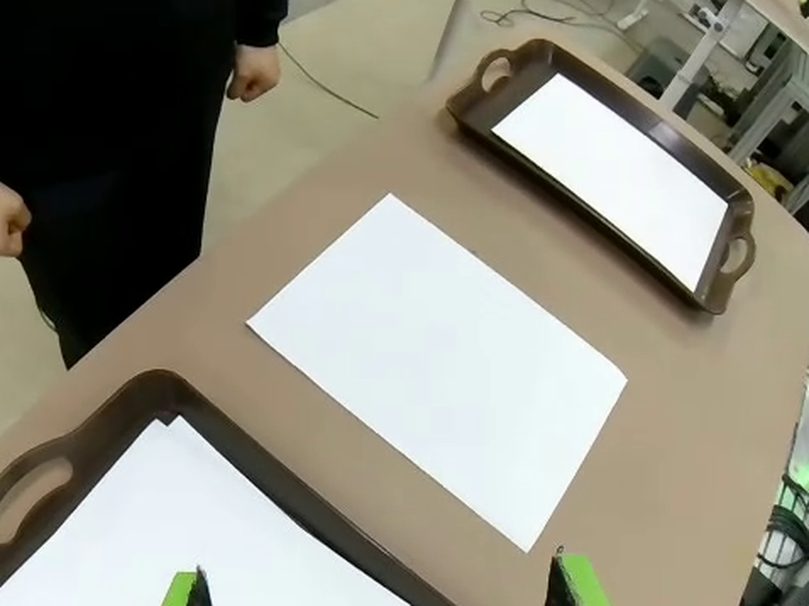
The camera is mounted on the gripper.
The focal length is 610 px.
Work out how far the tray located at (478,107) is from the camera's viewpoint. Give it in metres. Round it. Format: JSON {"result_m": 0.67}
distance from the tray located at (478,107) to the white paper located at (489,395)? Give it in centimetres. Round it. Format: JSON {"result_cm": 37}
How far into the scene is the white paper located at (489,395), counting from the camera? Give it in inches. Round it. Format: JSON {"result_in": 20}
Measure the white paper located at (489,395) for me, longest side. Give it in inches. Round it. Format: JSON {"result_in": 12}
